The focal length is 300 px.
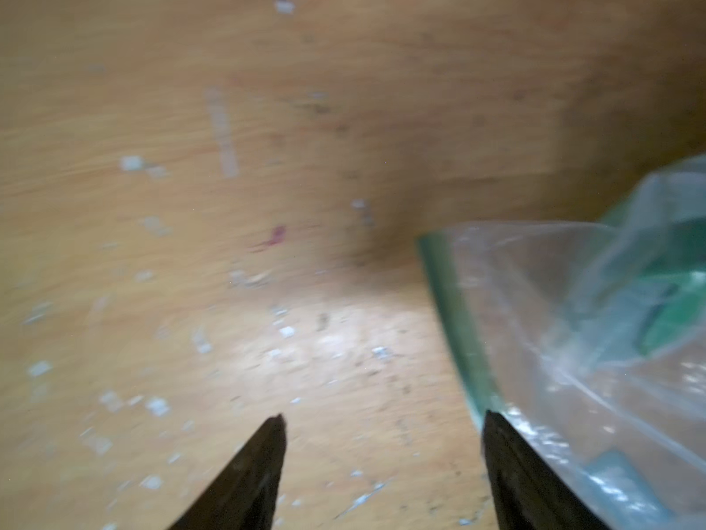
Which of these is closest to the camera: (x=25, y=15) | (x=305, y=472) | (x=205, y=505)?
(x=205, y=505)

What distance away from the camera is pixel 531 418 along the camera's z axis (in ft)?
0.468

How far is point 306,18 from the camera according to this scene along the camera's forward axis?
0.369 feet

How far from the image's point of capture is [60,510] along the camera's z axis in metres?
0.189

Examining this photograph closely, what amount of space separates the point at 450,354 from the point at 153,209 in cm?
14.8

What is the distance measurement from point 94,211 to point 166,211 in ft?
0.105

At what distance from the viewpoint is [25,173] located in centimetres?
13.9

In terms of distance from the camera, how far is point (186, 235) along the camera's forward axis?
0.138 meters

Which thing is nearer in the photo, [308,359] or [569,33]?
[569,33]

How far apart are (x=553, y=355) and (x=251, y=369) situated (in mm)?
147

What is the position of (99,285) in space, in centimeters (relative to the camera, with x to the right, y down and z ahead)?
(-11.8, 0.9, 14.9)

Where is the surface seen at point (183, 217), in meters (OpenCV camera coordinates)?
(-0.074, -0.020, 0.136)

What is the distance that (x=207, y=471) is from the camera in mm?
171

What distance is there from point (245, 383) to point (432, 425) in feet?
0.319

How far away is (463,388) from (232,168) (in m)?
0.142

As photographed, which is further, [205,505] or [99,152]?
[99,152]

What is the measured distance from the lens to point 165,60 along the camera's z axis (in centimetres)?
12.2

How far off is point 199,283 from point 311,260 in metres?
0.054

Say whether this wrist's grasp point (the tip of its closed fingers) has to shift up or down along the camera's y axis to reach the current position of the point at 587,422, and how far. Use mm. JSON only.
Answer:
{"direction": "down", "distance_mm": 24}

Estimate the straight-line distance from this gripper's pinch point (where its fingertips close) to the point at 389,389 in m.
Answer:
0.054

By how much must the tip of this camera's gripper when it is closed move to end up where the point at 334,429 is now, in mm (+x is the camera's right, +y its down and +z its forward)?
(-17, 30, 61)

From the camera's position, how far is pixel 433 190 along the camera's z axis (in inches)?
4.81

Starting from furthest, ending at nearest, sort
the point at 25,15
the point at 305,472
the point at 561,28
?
the point at 305,472 → the point at 25,15 → the point at 561,28

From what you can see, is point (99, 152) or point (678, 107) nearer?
point (678, 107)

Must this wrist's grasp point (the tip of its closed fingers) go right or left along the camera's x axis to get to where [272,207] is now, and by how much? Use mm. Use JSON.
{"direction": "left", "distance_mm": 43}

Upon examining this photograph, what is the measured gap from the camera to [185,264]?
0.142m

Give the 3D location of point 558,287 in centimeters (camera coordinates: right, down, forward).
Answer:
(9.3, 1.0, 12.6)
